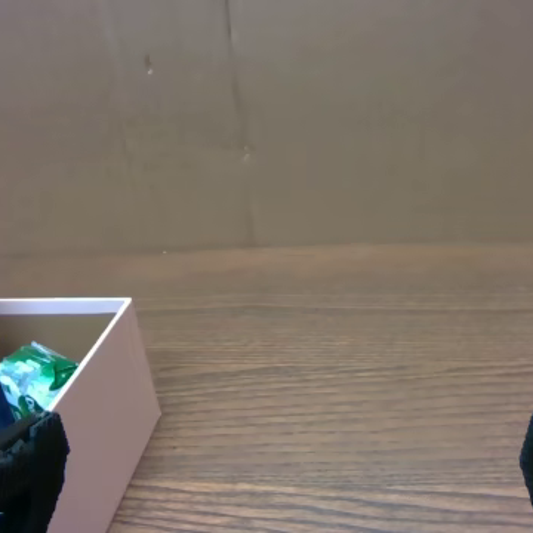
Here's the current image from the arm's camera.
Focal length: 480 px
1. Please estimate how far the green packet near (36,370) lies ahead of the gripper tips along its pointing axis. Use centimeters. Round it. Return JSON.
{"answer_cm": 15}
2. For the green packet near (36,370), what's the left/right correction for the gripper, in centimeters? Round it. Return JSON. Count left as positive.
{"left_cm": 15}
